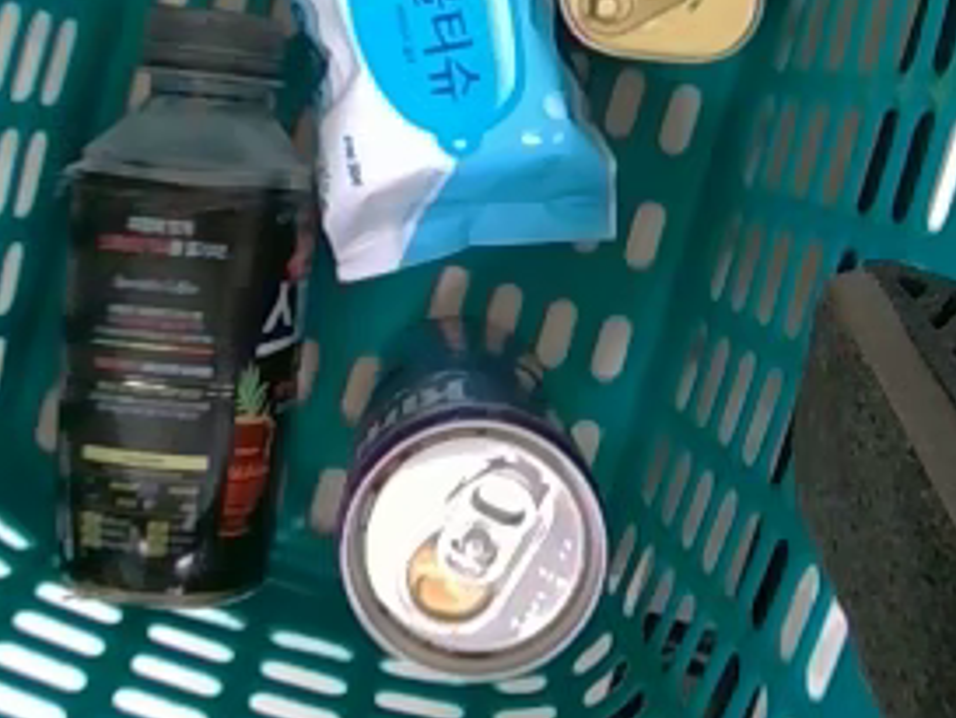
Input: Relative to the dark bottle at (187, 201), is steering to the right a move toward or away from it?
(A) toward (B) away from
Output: (B) away from
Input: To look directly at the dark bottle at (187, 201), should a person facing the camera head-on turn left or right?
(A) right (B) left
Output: (A) right
